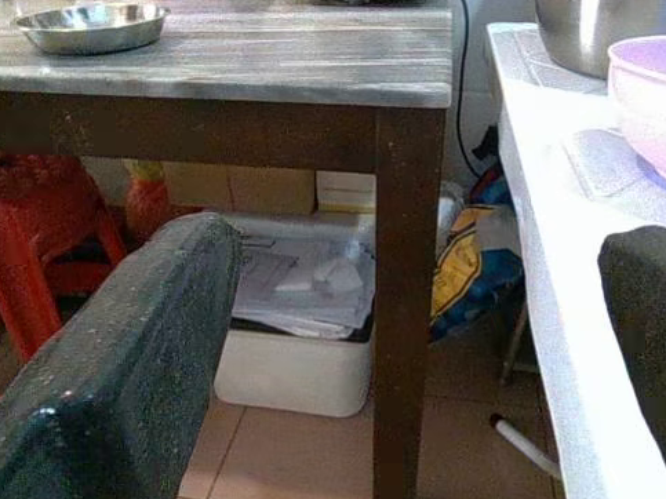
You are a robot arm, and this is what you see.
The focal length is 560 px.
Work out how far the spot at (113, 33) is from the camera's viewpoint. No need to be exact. Close to 0.56 metres.
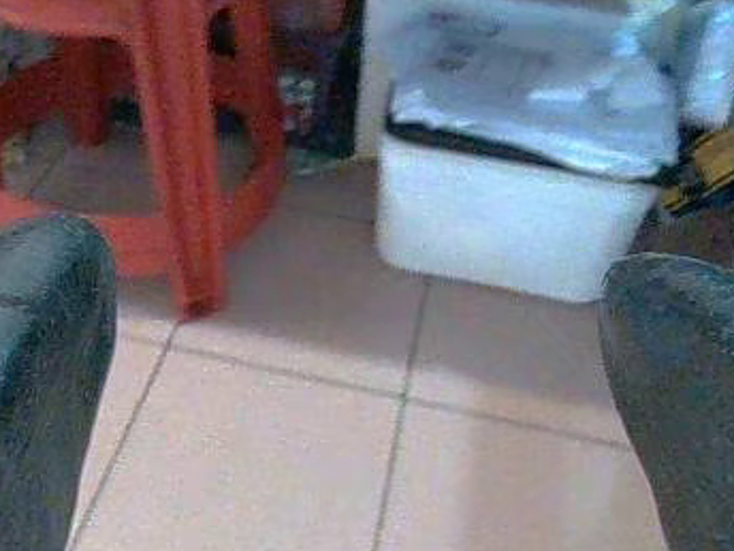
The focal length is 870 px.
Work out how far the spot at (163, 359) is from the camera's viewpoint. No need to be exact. Close to 0.98 metres.
